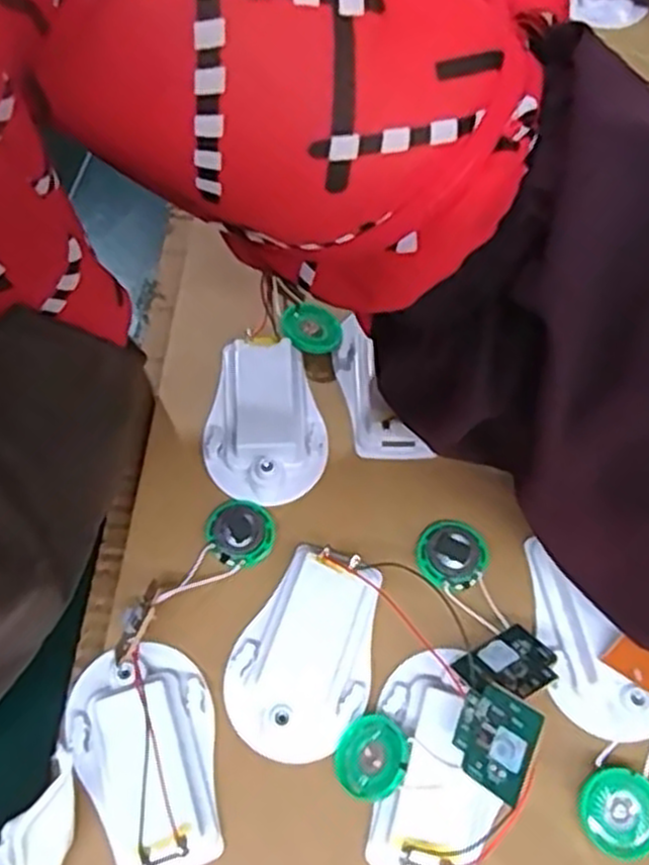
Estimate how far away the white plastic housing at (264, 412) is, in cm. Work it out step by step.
Opposite edges: (264, 344), (264, 507)
Actual size ≈ 7.1 cm
Size in the image = 507 - 344 = 163 px
Focal length ≈ 800 px
Distance = focal length * actual size / size in the image = 800 * 7.1 / 163 = 34.8 cm
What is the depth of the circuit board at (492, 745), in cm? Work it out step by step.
Opposite edges: (511, 694), (479, 784)
Actual size ≈ 3.1 cm
Size in the image = sqrt((511 - 479)^2 + (784 - 694)^2) = 96 px
Distance = focal length * actual size / size in the image = 800 * 3.1 / 96 = 25.8 cm
